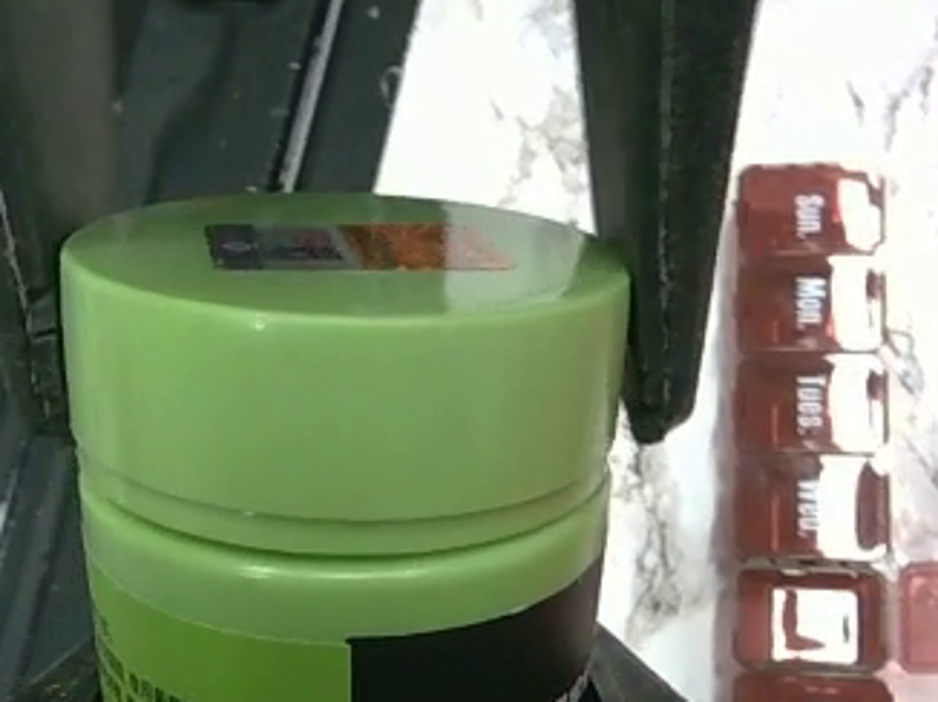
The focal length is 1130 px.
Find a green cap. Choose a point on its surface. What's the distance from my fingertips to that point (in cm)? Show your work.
Where the fingertips would meet: pixel (355, 642), depth ~ 14.9 cm
Green cap: pixel (315, 372), depth ~ 7.8 cm
Ahead = object depth - fingertip depth = 7.8 - 14.9 = -7.1 cm
Right of the fingertips ~ 0.0 cm
Down from the fingertips ~ -2.8 cm
Distance = sqrt(ahead**2 + right**2 + down**2) = sqrt((-7.1)**2 + 0.0**2 + (-2.8)**2) = 7.6 cm
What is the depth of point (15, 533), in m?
0.37
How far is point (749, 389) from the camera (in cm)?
31.1
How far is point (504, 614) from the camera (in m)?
0.09
